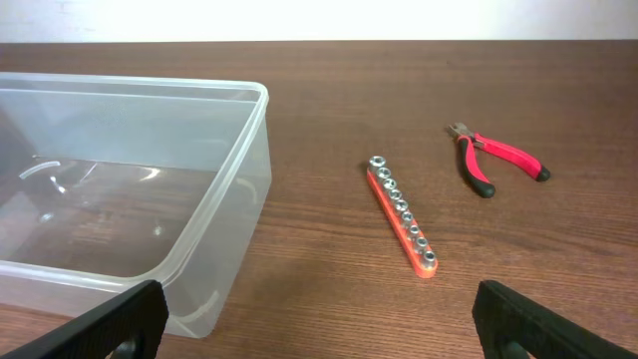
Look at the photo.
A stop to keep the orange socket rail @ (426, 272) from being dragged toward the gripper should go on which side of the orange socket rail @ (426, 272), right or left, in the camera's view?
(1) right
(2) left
2

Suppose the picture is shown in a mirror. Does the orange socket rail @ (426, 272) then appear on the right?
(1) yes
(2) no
2

